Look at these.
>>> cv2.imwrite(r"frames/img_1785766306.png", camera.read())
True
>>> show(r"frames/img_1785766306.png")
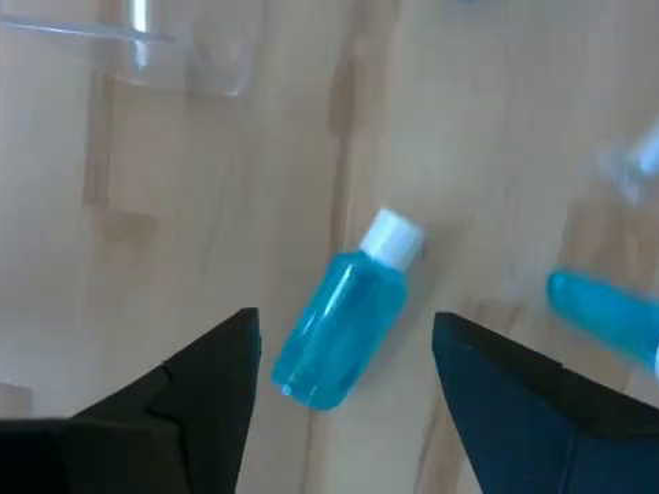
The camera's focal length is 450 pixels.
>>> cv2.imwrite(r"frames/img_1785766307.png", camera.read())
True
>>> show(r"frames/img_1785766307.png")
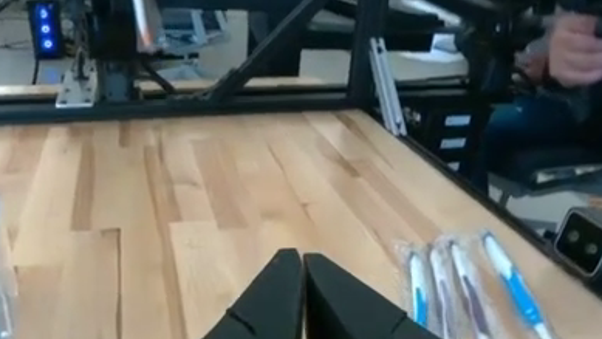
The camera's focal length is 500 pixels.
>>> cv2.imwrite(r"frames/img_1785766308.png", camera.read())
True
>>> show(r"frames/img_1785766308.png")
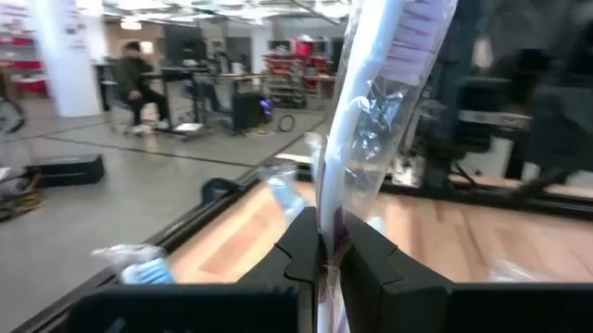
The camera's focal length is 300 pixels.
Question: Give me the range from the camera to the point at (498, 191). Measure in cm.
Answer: 58.5

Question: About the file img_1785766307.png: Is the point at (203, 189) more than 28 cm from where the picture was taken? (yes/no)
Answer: Yes

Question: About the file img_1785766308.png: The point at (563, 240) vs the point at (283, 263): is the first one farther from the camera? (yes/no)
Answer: Yes

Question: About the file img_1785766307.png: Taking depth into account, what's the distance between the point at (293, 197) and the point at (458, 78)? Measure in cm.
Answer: 50.2

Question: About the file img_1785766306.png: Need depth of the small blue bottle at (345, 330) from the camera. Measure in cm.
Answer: 17.4

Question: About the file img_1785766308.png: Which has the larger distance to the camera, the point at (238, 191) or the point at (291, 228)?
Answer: point at (238, 191)

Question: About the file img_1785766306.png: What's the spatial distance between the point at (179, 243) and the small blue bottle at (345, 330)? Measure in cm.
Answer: 7.5

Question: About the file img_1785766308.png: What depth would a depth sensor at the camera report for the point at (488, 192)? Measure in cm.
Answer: 58.1

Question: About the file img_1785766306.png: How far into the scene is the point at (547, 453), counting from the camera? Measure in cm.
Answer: 6.6

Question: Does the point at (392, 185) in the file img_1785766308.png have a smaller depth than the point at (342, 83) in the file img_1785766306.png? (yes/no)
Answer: No

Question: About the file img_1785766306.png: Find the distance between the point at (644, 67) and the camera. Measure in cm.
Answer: 17.1

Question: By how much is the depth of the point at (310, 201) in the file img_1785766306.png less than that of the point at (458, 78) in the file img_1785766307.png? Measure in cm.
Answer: 73.7

